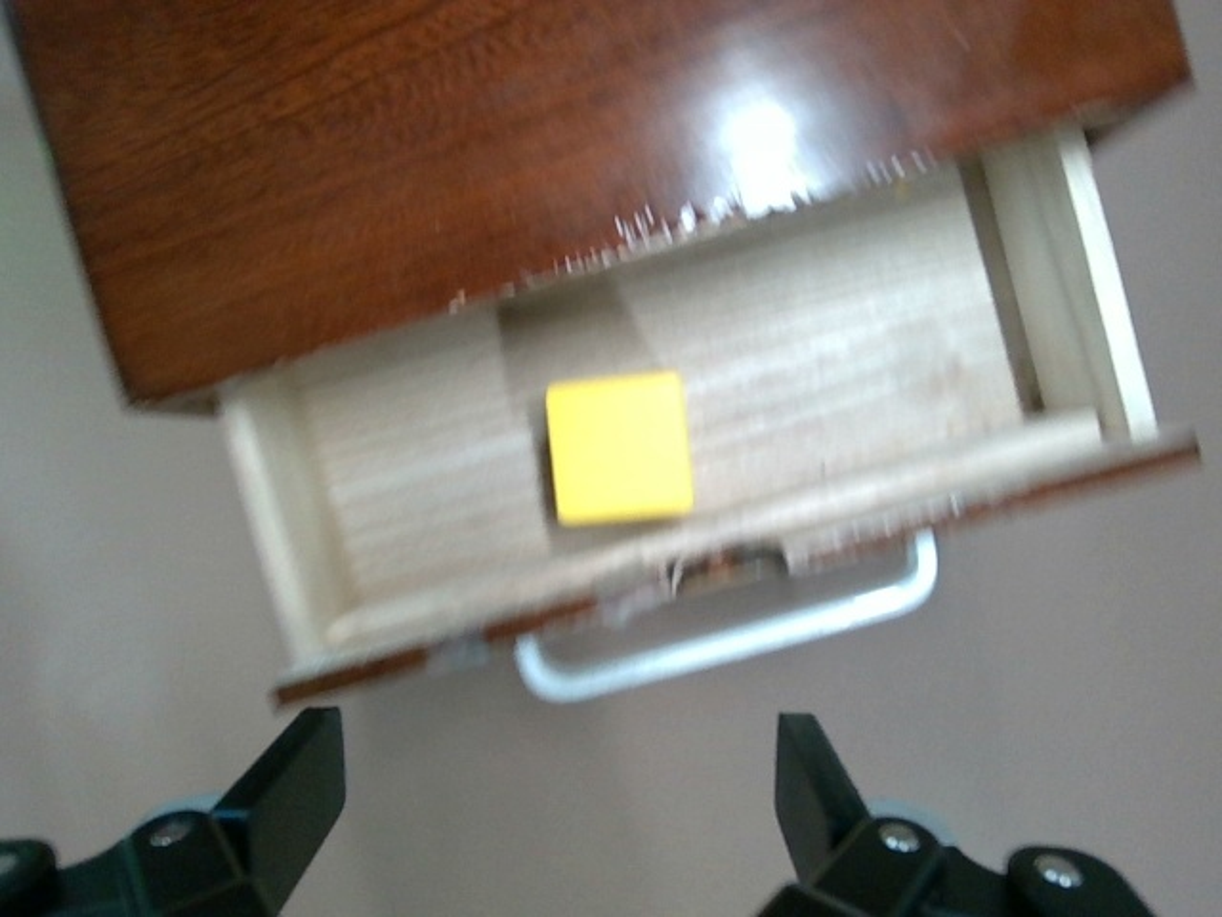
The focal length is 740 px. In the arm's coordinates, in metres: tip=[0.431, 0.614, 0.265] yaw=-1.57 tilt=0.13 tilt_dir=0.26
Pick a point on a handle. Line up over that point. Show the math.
Handle: pixel (558, 682)
Spot straight below the gripper: (609, 569)
Offset right in the picture ≈ -0.015 m
Offset up in the picture ≈ -0.025 m
Picture right, in the arm's axes = (cos(yaw), sin(yaw)) = (cos(-1.57), sin(-1.57)) = (0.001, -1.000)
Picture up, in the arm's axes = (-sin(yaw), cos(yaw)) = (1.000, 0.001)
Move = offset right * picture right + offset up * picture up = -0.015 * (0.001, -1.000) + (-0.025) * (1.000, 0.001) = (-0.025, 0.015) m
Goal = tip + move = (0.431, 0.614) + (-0.025, 0.015) = (0.406, 0.629) m
Length of the move = sqrt((-0.025)^2 + 0.015^2) = 0.029 m
Already lined up (within 0.02 m)? 0.029 >= 0.02, so no
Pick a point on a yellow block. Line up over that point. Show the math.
Yellow block: pixel (617, 428)
Spot straight below the gripper: (609, 569)
Offset right in the picture ≈ 0.010 m
Offset up in the picture ≈ 0.073 m
Picture right, in the arm's axes = (cos(yaw), sin(yaw)) = (cos(-1.57), sin(-1.57)) = (0.001, -1.000)
Picture up, in the arm's axes = (-sin(yaw), cos(yaw)) = (1.000, 0.001)
Move = offset right * picture right + offset up * picture up = 0.010 * (0.001, -1.000) + 0.073 * (1.000, 0.001) = (0.073, -0.010) m
Goal = tip + move = (0.431, 0.614) + (0.073, -0.010) = (0.504, 0.604) m
Length of the move = sqrt(0.073^2 + (-0.010)^2) = 0.074 m
Already lined up (within 0.02 m)? 0.074 >= 0.02, so no
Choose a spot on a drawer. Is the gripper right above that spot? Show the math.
Drawer: pixel (905, 354)
Spot straight below the gripper: (609, 569)
Offset right in the picture ≈ 0.130 m
Offset up in the picture ≈ 0.105 m
Picture right, in the arm's axes = (cos(yaw), sin(yaw)) = (cos(-1.57), sin(-1.57)) = (0.001, -1.000)
Picture up, in the arm's axes = (-sin(yaw), cos(yaw)) = (1.000, 0.001)
Move = offset right * picture right + offset up * picture up = 0.130 * (0.001, -1.000) + 0.105 * (1.000, 0.001) = (0.105, -0.130) m
Goal = tip + move = (0.431, 0.614) + (0.105, -0.130) = (0.536, 0.484) m
Length of the move = sqrt(0.105^2 + (-0.130)^2) = 0.167 m
Lined up (within 0.02 m)? 0.167 >= 0.02, so no
